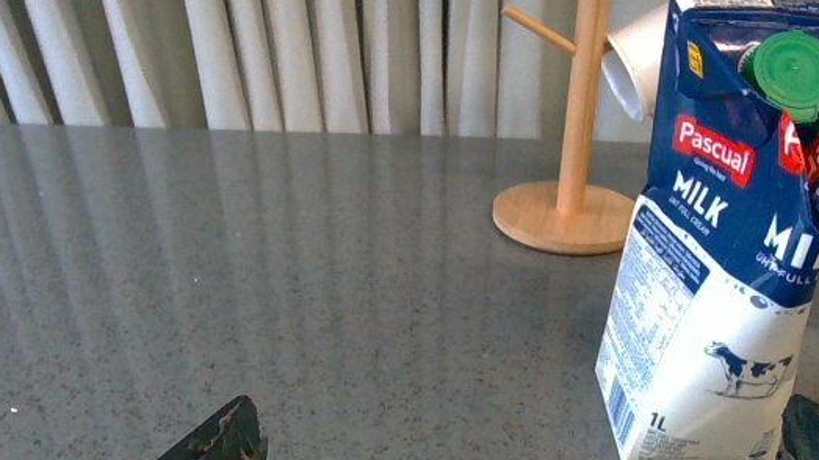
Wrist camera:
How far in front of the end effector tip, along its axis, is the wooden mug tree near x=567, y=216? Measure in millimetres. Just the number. 390
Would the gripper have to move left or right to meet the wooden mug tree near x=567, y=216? right
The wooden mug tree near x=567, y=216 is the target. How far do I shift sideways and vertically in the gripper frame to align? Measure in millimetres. 85 to the right, 147 down
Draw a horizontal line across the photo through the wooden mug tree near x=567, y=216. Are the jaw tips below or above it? below
